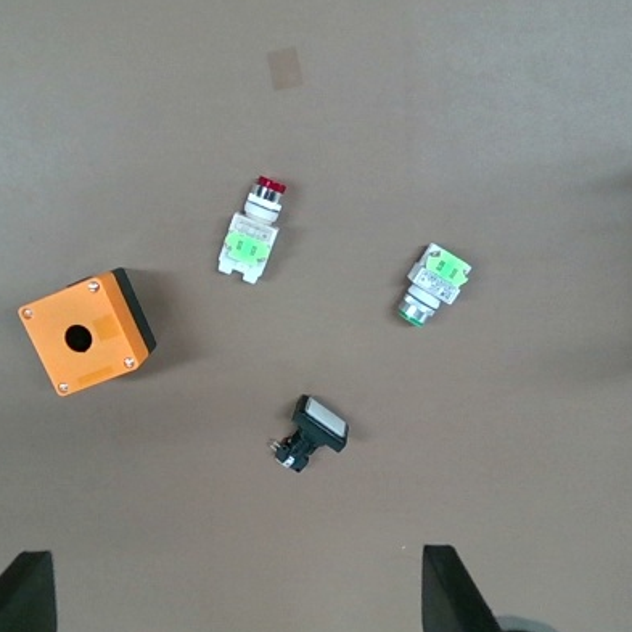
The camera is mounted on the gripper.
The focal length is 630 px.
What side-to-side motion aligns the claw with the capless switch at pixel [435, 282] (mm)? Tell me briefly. Maybe 131 mm right.
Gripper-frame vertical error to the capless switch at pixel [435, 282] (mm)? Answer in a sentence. You'd move 68 mm up.
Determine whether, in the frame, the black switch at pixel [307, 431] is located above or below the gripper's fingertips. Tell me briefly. The black switch at pixel [307, 431] appears above the gripper's fingertips in the frame.
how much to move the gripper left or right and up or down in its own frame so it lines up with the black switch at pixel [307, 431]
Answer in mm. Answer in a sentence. It's 32 mm right and 57 mm down in the gripper's frame.
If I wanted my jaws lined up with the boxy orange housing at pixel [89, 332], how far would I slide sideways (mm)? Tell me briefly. Best guess: 143 mm left.
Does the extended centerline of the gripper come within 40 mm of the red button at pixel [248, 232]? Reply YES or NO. NO.
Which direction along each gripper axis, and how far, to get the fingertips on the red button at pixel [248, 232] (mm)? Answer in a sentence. Measured from the fingertips in gripper coordinates, the red button at pixel [248, 232] lies 16 mm left, 107 mm up and 338 mm forward.
